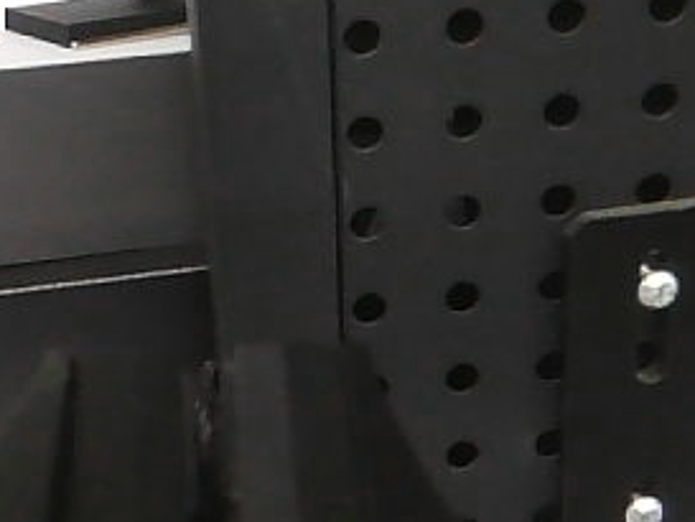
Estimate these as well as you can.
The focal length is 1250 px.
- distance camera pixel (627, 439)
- 236 millimetres
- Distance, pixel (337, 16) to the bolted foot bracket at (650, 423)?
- 97 millimetres
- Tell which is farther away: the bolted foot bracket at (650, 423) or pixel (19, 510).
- the bolted foot bracket at (650, 423)
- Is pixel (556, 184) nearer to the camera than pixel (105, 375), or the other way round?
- pixel (105, 375)
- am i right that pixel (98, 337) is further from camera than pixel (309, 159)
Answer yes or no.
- yes
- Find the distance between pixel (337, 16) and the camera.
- 188 millimetres
